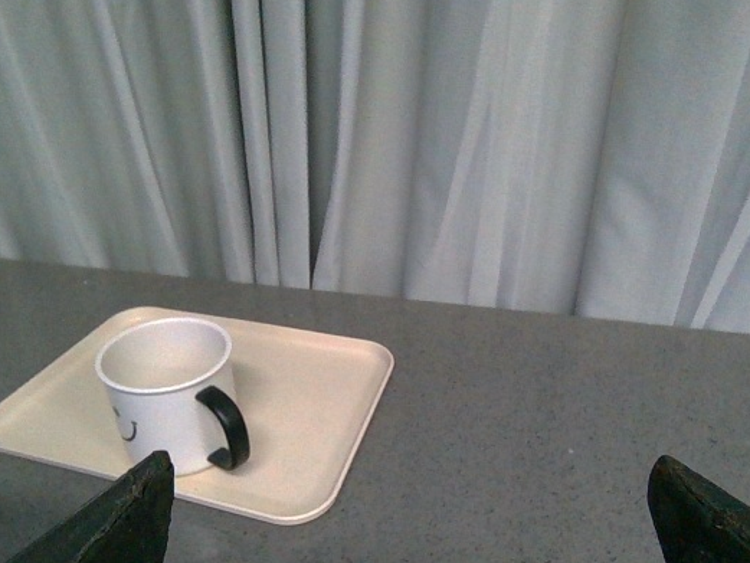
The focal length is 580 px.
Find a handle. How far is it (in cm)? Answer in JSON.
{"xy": [228, 458], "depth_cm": 41.4}
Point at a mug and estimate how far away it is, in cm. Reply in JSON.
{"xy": [164, 370], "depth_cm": 45.9}
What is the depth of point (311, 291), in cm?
67.8
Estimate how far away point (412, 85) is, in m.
0.540
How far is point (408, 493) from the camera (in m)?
0.410
